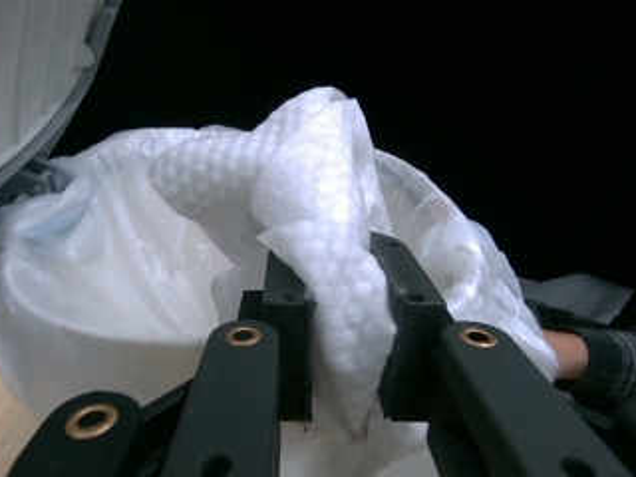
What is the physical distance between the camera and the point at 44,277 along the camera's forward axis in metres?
0.16

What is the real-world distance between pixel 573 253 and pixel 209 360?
1.49 metres

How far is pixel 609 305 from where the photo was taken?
1.46 meters

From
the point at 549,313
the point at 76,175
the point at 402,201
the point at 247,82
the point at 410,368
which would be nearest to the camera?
the point at 410,368

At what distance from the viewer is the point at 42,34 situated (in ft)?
0.59

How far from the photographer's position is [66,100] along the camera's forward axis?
0.23m

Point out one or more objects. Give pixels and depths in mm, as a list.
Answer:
- crumpled white paper towel (322,229): 89 mm

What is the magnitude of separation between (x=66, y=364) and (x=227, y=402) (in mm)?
101

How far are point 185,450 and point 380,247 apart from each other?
6.4cm

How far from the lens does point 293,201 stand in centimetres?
9.3

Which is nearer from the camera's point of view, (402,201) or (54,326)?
(54,326)

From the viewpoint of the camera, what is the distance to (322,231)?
0.293ft

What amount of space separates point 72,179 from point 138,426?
0.18m

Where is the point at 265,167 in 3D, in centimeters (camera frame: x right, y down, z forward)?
(-1.2, -1.6, 9.8)

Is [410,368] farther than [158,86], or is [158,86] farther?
[158,86]

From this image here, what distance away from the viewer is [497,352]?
6.9 cm

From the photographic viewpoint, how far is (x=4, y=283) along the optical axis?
0.485 feet

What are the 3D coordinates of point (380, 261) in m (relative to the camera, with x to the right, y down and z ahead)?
(0.014, 0.005, 0.095)
